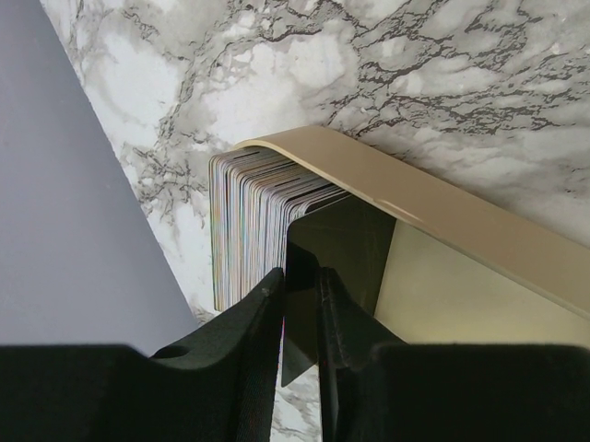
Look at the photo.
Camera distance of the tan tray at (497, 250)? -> 11.2 centimetres
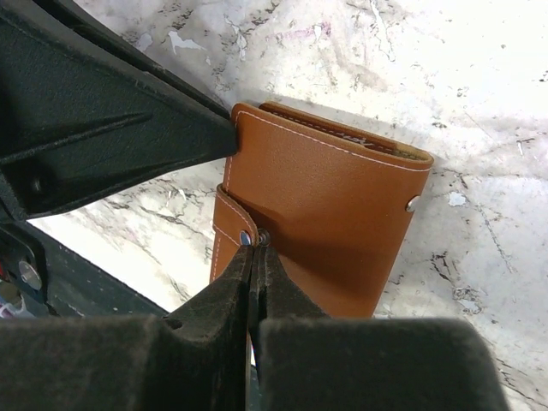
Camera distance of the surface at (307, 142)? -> 13.3 centimetres
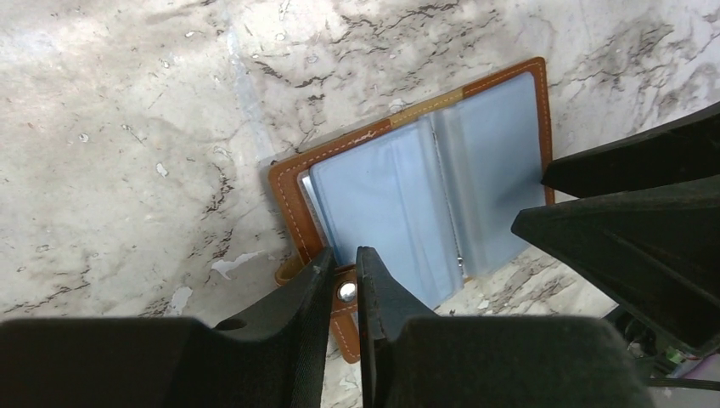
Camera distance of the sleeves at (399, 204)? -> 16.6 centimetres
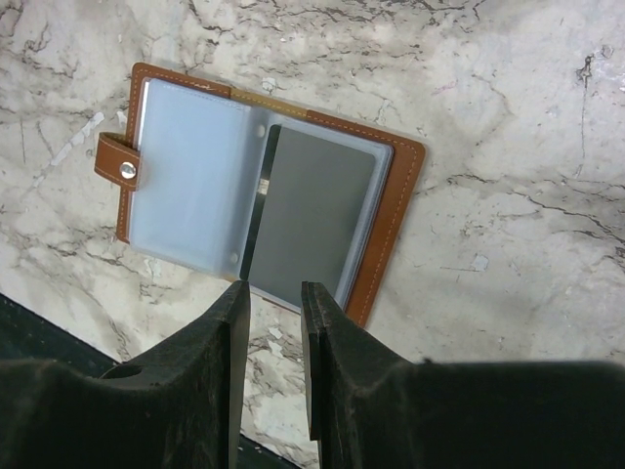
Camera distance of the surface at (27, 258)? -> 31.7 centimetres
